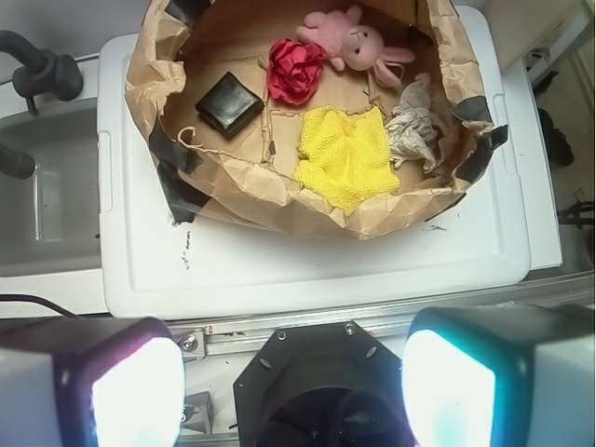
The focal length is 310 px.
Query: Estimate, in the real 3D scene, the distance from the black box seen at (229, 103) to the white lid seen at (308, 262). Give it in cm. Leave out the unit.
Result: 16.5
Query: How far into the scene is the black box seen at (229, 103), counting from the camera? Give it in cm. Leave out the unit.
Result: 28.1
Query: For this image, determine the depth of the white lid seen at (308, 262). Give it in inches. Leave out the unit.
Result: 11.4
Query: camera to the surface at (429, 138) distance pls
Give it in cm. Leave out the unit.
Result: 27.1
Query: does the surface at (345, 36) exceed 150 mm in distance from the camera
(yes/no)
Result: Yes.
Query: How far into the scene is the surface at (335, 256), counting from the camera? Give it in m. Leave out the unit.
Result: 0.290
